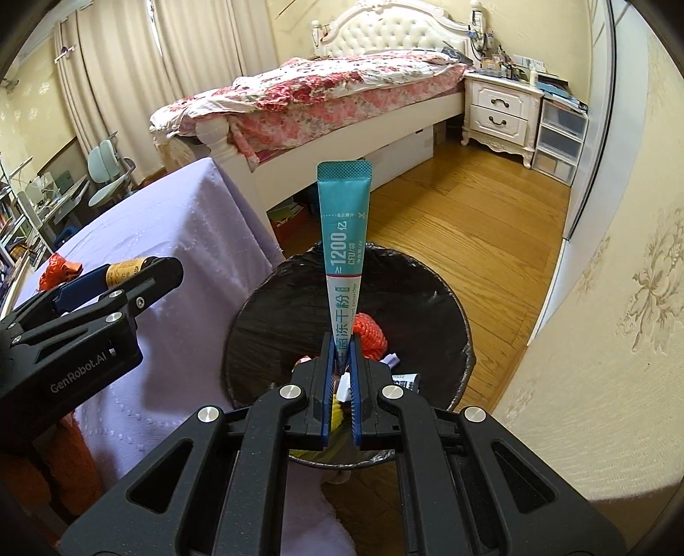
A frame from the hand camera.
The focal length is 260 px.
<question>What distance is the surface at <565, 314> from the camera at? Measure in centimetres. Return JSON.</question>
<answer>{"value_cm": 36.4}</answer>
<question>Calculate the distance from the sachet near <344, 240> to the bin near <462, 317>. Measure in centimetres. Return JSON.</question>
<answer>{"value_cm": 20.0}</answer>
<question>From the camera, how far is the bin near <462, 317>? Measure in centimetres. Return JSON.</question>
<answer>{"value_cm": 25.3}</answer>
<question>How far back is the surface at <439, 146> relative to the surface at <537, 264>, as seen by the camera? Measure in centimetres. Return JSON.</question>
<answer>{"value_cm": 74.4}</answer>
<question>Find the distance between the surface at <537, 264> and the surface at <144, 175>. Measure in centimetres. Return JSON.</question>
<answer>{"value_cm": 341.4}</answer>
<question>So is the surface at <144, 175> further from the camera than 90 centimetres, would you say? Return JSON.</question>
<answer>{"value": true}</answer>
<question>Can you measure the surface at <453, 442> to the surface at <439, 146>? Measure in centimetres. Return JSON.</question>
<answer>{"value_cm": 191.1}</answer>
